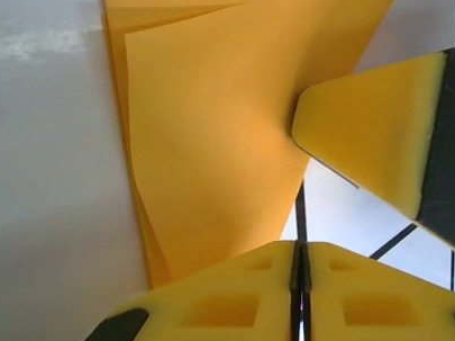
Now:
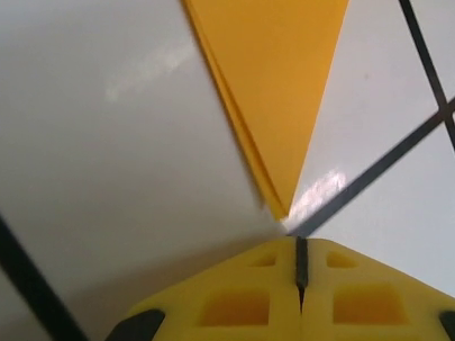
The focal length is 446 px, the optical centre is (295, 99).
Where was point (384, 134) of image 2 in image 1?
hidden
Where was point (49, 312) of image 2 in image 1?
out of view
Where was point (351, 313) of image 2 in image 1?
on the gripper
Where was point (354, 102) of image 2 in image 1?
hidden
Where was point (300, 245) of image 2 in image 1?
on the gripper
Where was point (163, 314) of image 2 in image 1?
on the gripper
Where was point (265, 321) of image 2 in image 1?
on the gripper
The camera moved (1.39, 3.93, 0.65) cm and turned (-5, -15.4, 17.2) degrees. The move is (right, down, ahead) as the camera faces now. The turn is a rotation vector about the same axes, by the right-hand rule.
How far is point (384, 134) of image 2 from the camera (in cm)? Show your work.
Same point in image 1: hidden, so can't triangulate
Depth by eye ≈ 11.2 cm
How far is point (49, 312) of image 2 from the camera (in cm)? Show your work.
Same point in image 1: out of view, so can't triangulate
Depth by eye ≈ 7.3 cm
